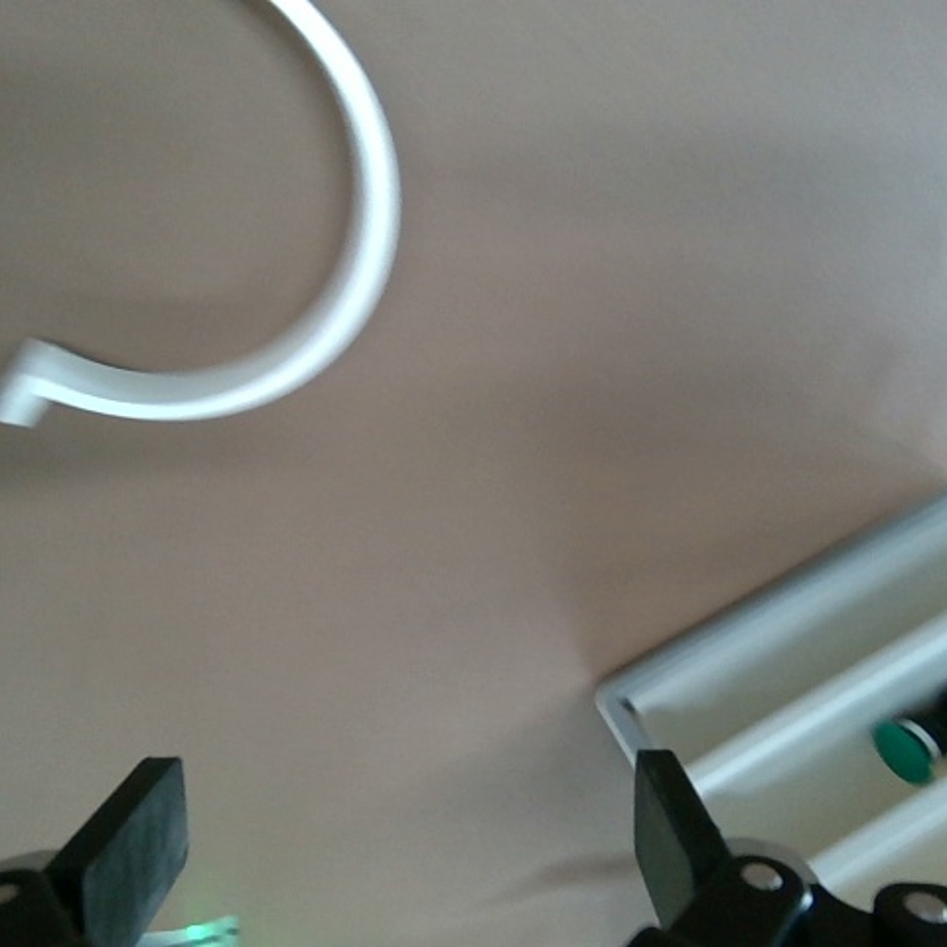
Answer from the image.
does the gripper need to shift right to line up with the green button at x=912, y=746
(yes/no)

Yes

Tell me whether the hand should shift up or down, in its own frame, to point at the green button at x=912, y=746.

Down

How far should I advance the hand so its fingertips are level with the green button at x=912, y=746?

0.260 m

